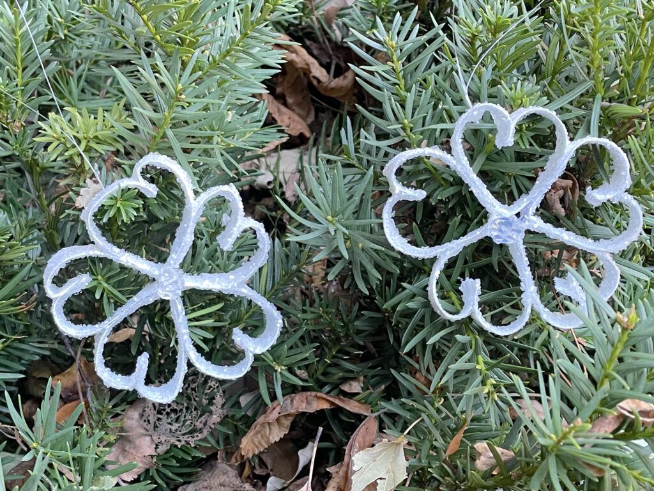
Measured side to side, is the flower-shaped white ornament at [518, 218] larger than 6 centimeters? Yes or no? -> yes
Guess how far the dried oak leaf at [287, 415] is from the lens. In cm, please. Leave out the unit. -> 40.0
